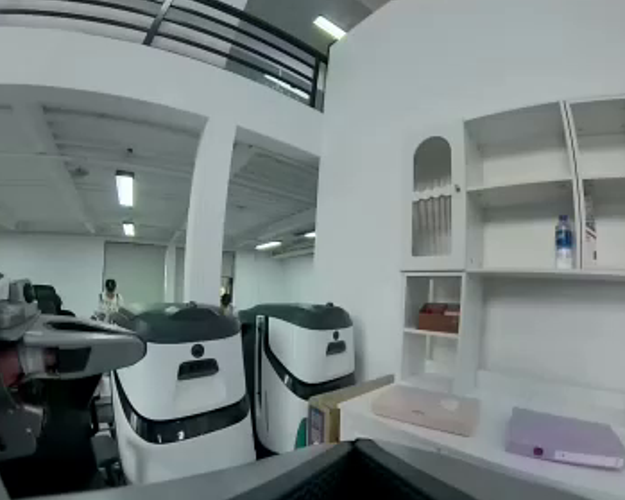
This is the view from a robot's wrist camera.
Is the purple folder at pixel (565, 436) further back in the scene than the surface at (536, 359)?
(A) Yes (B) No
B
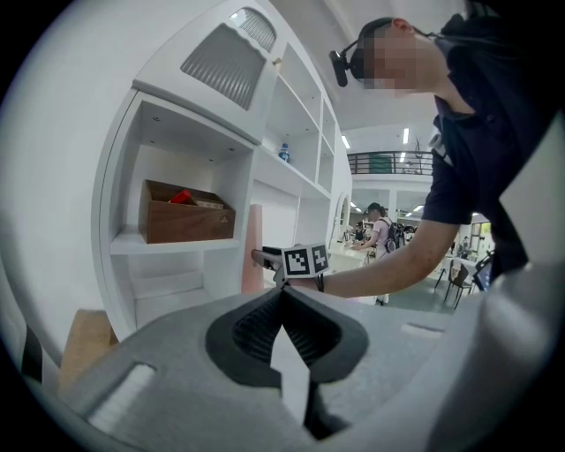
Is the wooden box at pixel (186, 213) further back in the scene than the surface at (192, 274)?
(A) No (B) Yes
A
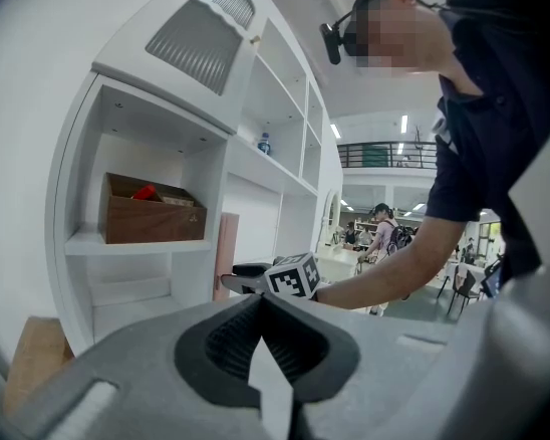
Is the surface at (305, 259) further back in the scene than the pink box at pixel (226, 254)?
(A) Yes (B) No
B
